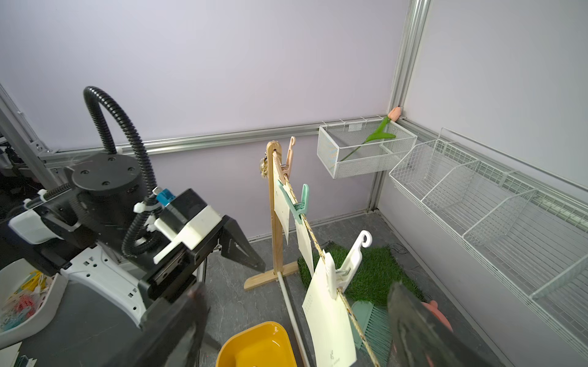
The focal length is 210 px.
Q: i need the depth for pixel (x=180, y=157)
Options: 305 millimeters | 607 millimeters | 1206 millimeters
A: 607 millimeters
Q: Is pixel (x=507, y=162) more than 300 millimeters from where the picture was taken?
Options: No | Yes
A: Yes
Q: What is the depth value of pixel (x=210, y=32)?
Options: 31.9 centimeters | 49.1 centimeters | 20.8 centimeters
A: 49.1 centimeters
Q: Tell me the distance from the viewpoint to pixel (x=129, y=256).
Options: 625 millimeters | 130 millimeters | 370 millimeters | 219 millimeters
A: 219 millimeters
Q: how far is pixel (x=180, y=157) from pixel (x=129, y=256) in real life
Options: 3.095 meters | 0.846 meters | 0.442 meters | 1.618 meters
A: 0.442 meters
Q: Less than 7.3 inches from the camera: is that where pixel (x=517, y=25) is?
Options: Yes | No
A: No
